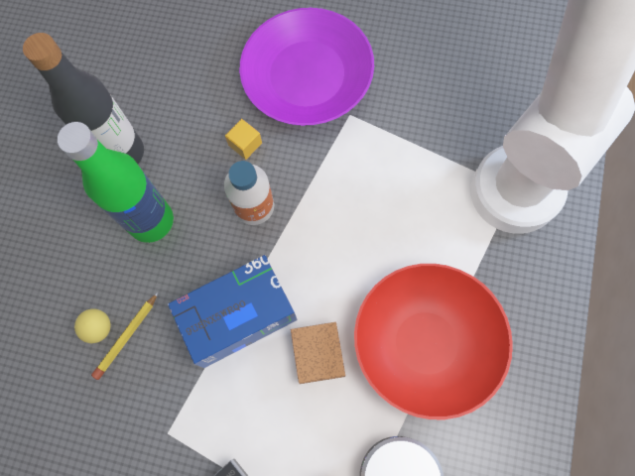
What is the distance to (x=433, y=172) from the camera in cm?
74.6

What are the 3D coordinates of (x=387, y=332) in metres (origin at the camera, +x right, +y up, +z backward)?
(0.080, -0.109, -0.685)

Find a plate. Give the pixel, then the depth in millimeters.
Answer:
(307, 66), 789 millimeters

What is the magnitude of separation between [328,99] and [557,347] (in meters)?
0.41

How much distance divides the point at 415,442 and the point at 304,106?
429 millimetres

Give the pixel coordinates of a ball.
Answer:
[92, 325]

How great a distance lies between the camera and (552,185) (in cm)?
58.2

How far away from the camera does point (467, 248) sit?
716 mm

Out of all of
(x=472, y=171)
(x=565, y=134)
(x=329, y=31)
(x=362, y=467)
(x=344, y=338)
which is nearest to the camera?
(x=565, y=134)

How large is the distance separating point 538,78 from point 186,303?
20.80 inches

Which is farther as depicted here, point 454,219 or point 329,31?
point 329,31

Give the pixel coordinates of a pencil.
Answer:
[123,338]

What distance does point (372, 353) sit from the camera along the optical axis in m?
0.66

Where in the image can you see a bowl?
[433, 341]

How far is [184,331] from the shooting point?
638 mm

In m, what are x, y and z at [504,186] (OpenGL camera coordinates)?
(0.210, 0.058, -0.679)

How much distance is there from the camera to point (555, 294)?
699 millimetres

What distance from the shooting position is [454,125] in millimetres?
764

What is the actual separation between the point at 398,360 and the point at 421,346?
31mm

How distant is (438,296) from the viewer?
69.0 cm
